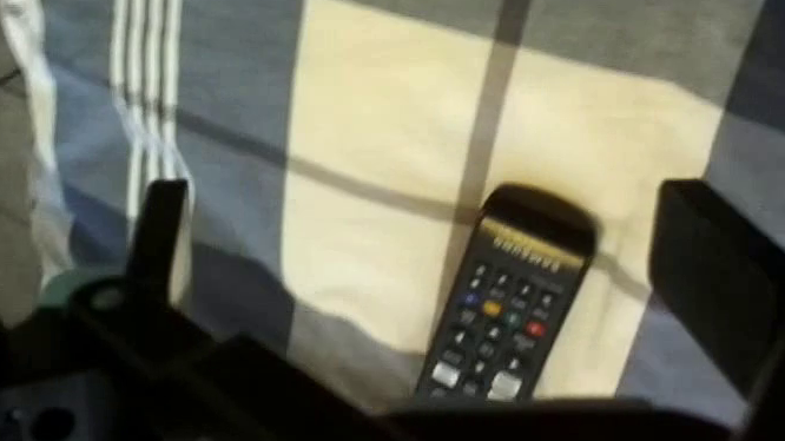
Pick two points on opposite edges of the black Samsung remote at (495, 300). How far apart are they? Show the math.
Real span: about 4.4 cm
Edges: (454, 283), (560, 328)
Span in pixels = sqrt((560 - 454)^2 + (328 - 283)^2) = 115 px
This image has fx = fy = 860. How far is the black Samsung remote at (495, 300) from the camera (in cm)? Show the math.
Depth = focal length * real span / span in pixels = 860 * 4.4 / 115 = 32.9 cm
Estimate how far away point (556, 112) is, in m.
0.313
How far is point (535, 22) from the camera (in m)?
0.305
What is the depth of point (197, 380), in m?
0.091
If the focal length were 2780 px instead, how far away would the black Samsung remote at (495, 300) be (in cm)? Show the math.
Depth = focal length * real span / span in pixels = 2780 * 4.4 / 115 = 106.4 cm
